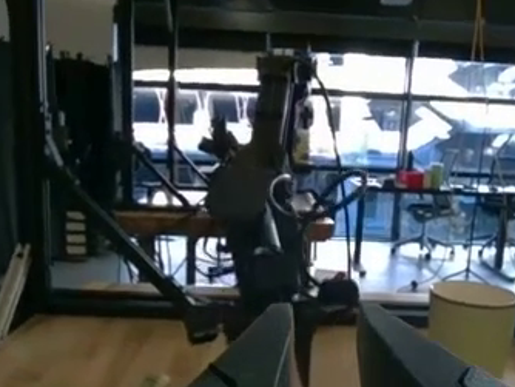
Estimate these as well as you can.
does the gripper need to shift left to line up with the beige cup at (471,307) No.
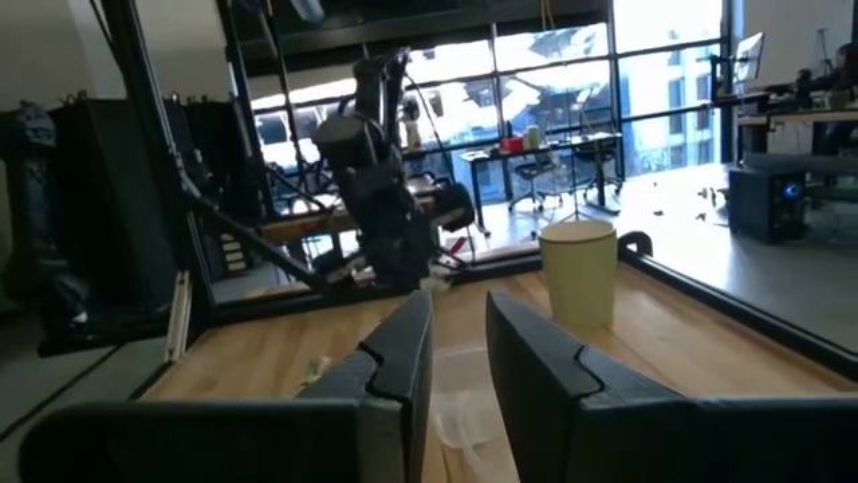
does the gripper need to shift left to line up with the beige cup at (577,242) No.
